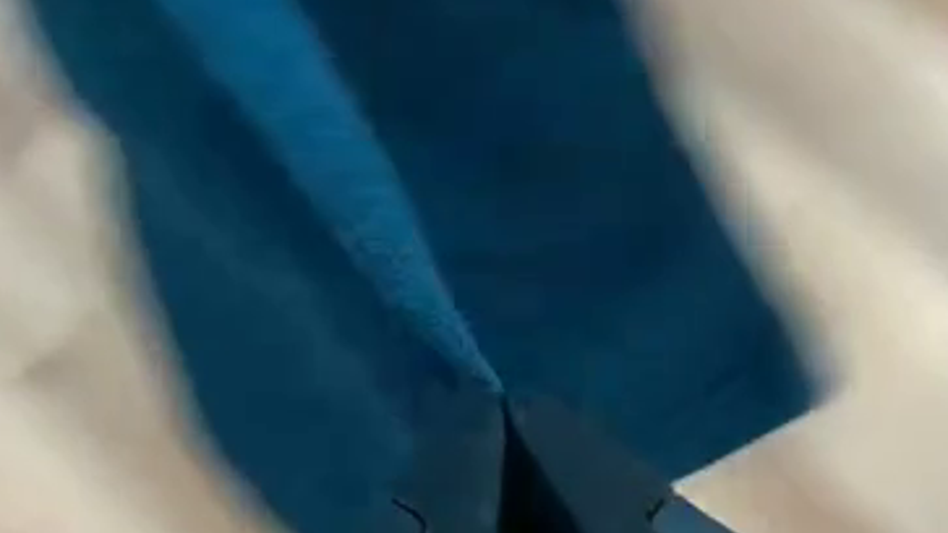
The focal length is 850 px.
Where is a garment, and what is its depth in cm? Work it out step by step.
Location: (335, 24)
Edges: (138, 217), (617, 3)
Size in pixels = sqrt((617 - 138)^2 + (217 - 3)^2) = 525 px
Physical size: about 16.5 cm
Depth = focal length * physical size / size in pixels = 850 * 16.5 / 525 = 26.7 cm
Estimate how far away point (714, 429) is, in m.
0.232
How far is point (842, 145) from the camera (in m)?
0.220
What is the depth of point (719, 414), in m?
0.231
